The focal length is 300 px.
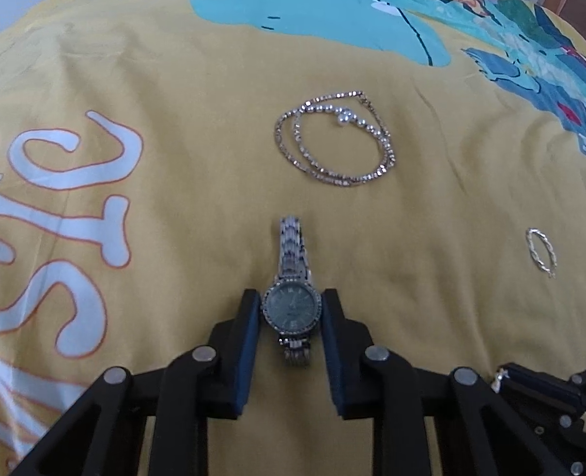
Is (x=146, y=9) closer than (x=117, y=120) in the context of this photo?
No

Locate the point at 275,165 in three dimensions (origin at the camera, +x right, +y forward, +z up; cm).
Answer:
(-0.9, 15.7, 3.9)

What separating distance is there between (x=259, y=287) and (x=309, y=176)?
2.60 inches

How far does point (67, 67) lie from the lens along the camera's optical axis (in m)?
0.17

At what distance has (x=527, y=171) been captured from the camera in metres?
0.19

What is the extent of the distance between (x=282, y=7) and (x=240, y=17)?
0.194ft

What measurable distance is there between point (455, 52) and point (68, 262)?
42.9cm

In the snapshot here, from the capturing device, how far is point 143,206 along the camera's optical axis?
132 mm

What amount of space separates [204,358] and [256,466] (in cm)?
5.5

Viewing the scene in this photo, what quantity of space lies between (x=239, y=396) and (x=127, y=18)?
14.24 inches

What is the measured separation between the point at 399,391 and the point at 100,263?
12.8 cm

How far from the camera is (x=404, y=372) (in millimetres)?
71

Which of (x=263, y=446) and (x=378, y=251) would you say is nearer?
(x=263, y=446)

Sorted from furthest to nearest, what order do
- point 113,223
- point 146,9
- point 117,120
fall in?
1. point 146,9
2. point 117,120
3. point 113,223

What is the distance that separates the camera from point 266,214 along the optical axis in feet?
0.47

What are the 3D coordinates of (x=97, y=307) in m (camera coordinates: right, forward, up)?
(-0.084, 0.106, -0.031)

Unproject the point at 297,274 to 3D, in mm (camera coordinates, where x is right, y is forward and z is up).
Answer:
(2, 124, -15)

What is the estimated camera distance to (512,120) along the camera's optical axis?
0.22 metres

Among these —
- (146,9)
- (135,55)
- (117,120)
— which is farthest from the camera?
(146,9)

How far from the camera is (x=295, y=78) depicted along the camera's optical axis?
0.19 m

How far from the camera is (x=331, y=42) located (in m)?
0.22

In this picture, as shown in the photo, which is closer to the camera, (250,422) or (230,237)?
(250,422)

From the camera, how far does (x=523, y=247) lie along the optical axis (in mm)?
154
